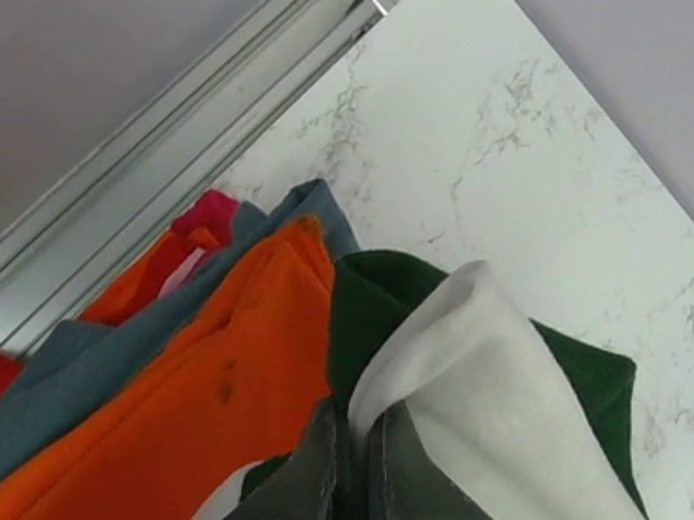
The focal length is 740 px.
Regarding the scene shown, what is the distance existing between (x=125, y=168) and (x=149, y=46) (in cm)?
9.9

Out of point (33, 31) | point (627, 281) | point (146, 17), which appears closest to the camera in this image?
point (33, 31)

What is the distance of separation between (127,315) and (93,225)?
0.330 feet

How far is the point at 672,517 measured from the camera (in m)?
0.46

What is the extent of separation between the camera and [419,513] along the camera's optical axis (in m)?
0.09

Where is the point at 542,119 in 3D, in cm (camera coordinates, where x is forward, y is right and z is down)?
(46.1, 12.1, -8.6)

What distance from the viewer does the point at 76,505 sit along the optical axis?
0.723ft

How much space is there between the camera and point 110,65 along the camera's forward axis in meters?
0.30

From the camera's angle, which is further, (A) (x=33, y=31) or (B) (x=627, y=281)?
(B) (x=627, y=281)

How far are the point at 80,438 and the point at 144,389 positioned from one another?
0.080 ft

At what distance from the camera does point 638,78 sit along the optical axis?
1.461 feet

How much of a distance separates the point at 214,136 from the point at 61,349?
0.559 feet

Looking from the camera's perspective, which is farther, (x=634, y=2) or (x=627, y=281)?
(x=627, y=281)

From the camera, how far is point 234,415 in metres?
0.24

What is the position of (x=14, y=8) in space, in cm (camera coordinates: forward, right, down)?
(19.5, -8.4, -6.3)

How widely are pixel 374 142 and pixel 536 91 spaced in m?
0.12

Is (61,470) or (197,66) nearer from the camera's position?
(61,470)

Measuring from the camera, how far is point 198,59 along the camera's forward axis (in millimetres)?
425

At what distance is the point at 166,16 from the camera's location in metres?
0.31

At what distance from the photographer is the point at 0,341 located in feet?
1.22

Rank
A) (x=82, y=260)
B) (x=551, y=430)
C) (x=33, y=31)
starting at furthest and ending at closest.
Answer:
(x=82, y=260) → (x=33, y=31) → (x=551, y=430)

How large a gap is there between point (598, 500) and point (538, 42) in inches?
13.92

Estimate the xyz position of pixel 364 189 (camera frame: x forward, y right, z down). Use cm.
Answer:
(41.5, 1.0, -3.9)
